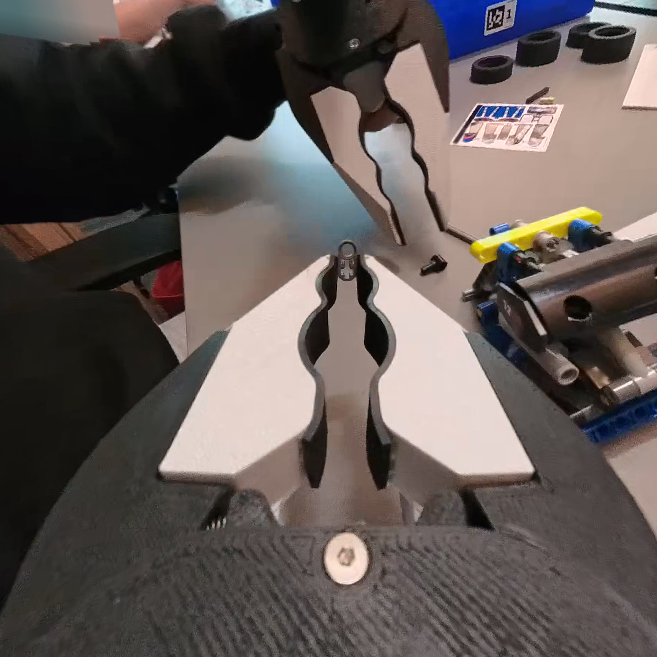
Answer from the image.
distance from the spot at pixel (24,284) to the spot at pixel (504,385)?
[A] 0.513 m
[B] 0.263 m
B
What's the camera's distance to the spot at pixel (462,0)?
[A] 0.188 m
[B] 0.807 m
[C] 0.390 m
C
Compute the depth of the spot at pixel (14,402) in camera coordinates.
[A] 0.187 m
[B] 0.293 m
[C] 0.076 m
[D] 0.120 m
A
Work out how far the spot at pixel (442,8) is from the spot at pixel (111,472).
[A] 0.532 m
[B] 0.977 m
A
How far from the camera would you say the spot at pixel (24,284) is?
[A] 0.485 m
[B] 0.229 m
B
Estimate the camera's range to the spot at pixel (142,254).
[A] 0.389 m
[B] 0.091 m
[C] 0.188 m
A
